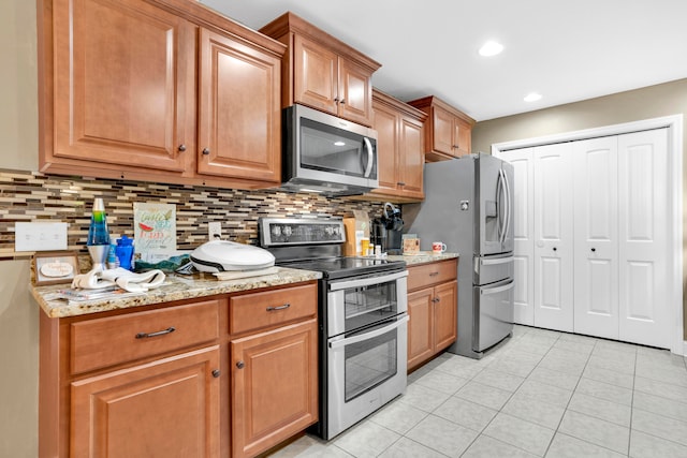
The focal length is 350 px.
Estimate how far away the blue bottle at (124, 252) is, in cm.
161.4
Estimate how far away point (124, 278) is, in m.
1.265
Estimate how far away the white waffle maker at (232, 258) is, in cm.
160.4
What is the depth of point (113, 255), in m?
1.518
